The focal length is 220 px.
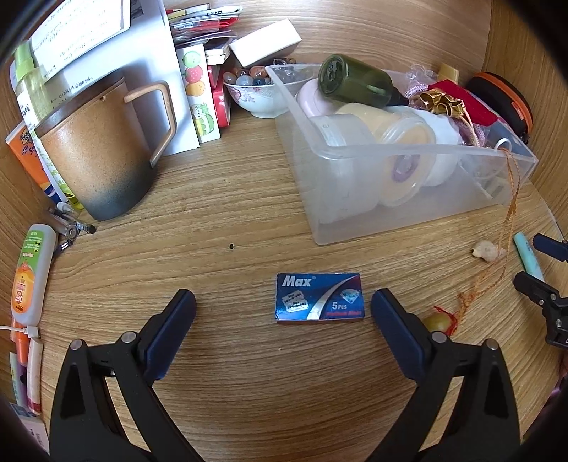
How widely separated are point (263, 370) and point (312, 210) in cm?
9.1

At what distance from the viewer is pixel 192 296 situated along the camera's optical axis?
0.106 m

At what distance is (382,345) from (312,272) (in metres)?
0.060

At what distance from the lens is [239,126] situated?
0.758 feet

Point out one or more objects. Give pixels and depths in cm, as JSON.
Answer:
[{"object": "blue blade box", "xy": [319, 297], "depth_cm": 10.9}]

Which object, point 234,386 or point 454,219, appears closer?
point 234,386

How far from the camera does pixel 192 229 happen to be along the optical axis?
0.146 metres

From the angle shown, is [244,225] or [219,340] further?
[244,225]

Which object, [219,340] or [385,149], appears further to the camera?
[219,340]

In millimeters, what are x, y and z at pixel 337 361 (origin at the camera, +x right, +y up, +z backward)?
(27, -68, -95)

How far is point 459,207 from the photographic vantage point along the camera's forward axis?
5.54 inches

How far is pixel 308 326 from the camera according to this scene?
10.8 centimetres

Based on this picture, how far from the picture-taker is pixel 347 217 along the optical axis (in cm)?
11.6

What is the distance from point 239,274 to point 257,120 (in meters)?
0.195

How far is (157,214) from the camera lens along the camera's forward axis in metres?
0.156

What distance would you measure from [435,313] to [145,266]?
0.609 ft

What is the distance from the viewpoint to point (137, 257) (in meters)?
0.133

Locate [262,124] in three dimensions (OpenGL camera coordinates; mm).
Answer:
(-26, 122, -232)
